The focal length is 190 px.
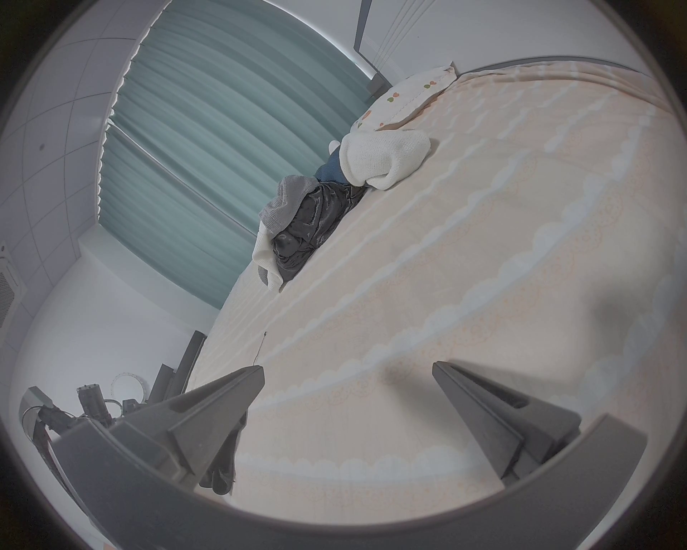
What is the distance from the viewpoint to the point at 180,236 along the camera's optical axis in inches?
66.81

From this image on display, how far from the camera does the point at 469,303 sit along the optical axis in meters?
0.102

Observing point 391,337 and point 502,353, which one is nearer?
point 502,353

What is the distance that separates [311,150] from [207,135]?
928 mm

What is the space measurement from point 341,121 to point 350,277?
4.974 ft

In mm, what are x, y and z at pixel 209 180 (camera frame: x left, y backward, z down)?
(1243, -1368, -878)

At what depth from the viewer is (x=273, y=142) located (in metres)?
1.239

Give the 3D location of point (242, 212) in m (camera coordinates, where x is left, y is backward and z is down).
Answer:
(0.980, -1.615, -0.609)

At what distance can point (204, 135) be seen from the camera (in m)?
1.098

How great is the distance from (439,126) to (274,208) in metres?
0.365

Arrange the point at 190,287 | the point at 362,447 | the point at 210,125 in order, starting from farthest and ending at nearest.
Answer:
the point at 190,287 → the point at 210,125 → the point at 362,447

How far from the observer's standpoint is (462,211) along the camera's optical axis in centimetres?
14.3

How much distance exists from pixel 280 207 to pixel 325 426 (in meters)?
0.348

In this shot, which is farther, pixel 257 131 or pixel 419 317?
pixel 257 131

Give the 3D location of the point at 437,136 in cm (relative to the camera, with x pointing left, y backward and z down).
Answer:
(-16.2, -25.2, -23.7)

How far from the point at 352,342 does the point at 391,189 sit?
0.236 m

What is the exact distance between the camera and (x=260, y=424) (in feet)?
0.601

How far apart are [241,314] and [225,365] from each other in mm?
199

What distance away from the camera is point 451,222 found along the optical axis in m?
0.148

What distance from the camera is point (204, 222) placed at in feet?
5.366

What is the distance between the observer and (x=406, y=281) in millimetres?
154

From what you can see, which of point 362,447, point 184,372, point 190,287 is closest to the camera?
point 362,447

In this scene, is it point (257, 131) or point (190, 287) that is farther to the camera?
point (190, 287)
